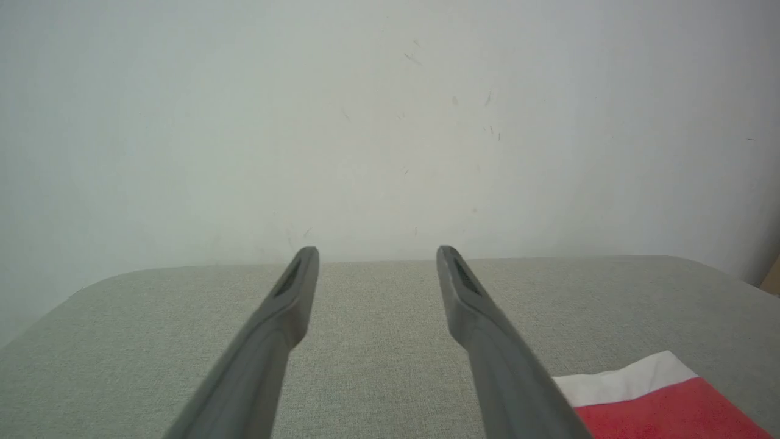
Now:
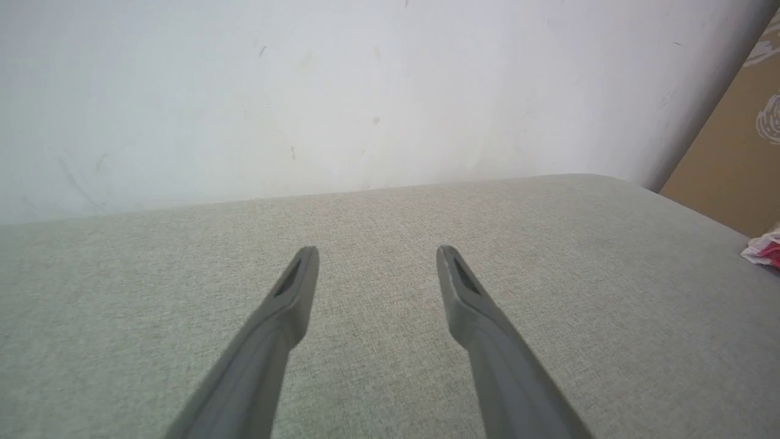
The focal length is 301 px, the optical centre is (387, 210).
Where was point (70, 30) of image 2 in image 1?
[310, 162]
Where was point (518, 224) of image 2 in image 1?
[577, 288]
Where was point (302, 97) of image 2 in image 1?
[425, 195]
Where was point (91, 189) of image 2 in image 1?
[297, 247]
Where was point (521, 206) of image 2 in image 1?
[584, 277]
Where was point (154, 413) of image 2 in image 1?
[388, 345]
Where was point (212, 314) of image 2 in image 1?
[399, 313]
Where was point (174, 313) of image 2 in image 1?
[382, 311]
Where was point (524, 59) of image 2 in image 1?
[593, 162]
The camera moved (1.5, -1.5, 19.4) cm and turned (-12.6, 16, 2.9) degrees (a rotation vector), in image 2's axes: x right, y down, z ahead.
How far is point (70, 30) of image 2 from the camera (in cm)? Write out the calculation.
Same point in image 1: (310, 162)
Lens distortion: too large to triangulate
Depth by eye ≈ 27.9 cm
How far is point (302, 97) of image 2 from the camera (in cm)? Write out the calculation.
Same point in image 1: (425, 195)
Lens distortion: small
Without the rotation = (425, 195) rotated by (12.6, -16, -2.9) degrees = (337, 126)
Disparity in x = 337 − 302 = 35 px
Pixels from centre = 337 − 387 = -50 px
Depth = (focal length × move right − pixels from centre × move ahead) / disparity = (301 × 1.5 − (-50) × 19.4) / 35 = (451.5 − (-970)) / 35 = 1421.5 / 35 = 40.6 cm
